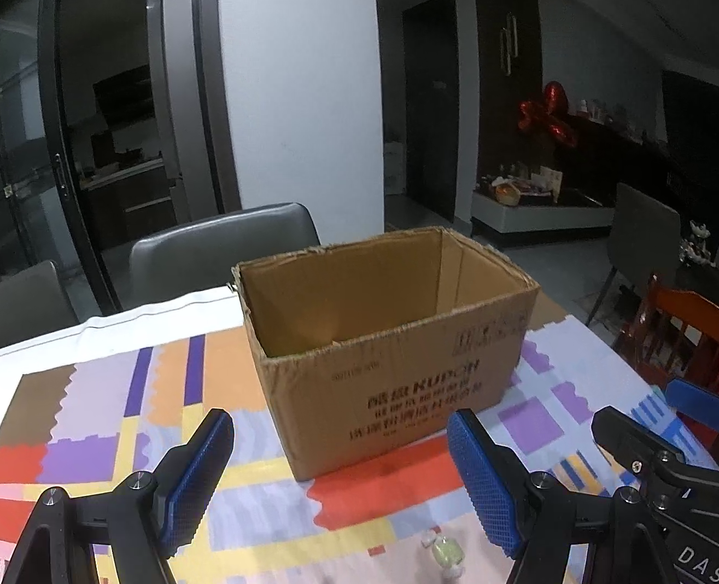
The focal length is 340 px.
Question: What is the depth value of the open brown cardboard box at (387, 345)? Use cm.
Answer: 21.5 cm

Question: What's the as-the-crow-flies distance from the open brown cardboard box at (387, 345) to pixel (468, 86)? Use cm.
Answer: 268.4 cm

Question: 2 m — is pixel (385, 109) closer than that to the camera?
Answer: no

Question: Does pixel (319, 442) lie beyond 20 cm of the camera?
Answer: yes

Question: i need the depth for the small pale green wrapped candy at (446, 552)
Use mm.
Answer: 199 mm

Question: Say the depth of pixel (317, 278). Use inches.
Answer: 13.3 in

